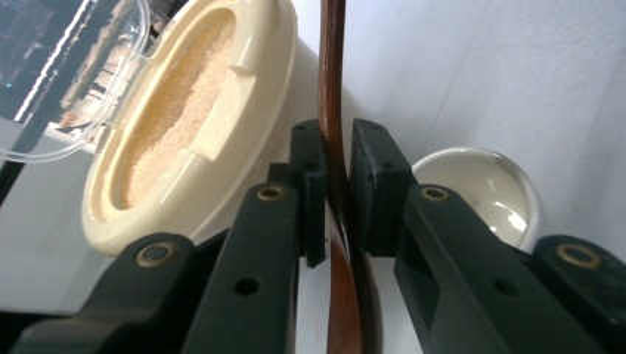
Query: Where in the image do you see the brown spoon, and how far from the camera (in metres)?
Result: (334, 67), 0.099 m
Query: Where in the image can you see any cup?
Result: (480, 195)
